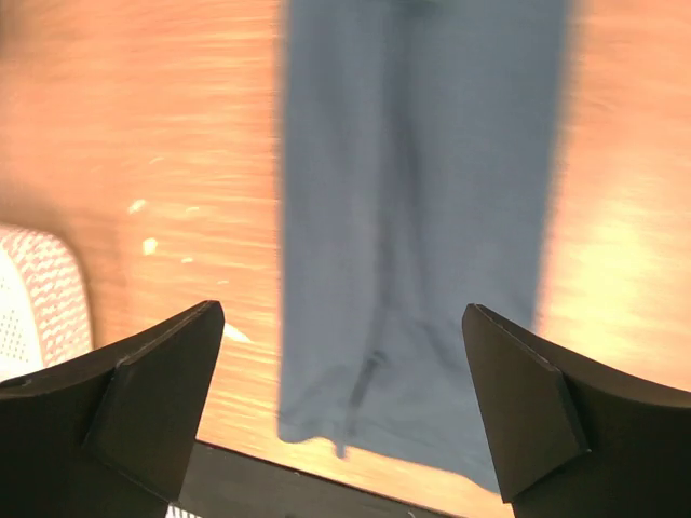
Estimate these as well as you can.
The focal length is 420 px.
Which is farther from the spot the photo was taken from, pixel <129, 405> or pixel <232, 317>? -> pixel <232, 317>
please estimate depth for pixel <69, 364>
Give it in inches. No need to be exact. Don't use digits. -> three inches
Any idea how far pixel <129, 405> is from pixel <639, 101>? Give it in inches. No need to be exact. Don't use digits. -> thirteen inches
How far does the camera sit from pixel <639, 101>? Give it in inches. No need to be exact. Don't use digits. -> eleven inches
